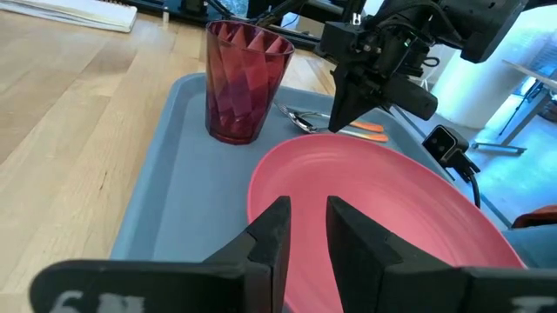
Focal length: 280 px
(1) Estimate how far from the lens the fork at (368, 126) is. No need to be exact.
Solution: Around 46 centimeters.
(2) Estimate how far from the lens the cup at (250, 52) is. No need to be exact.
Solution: Around 26 centimeters.
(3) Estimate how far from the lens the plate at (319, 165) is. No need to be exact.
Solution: Around 33 centimeters.
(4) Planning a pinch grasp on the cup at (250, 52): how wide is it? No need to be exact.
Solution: Around 8 centimeters.
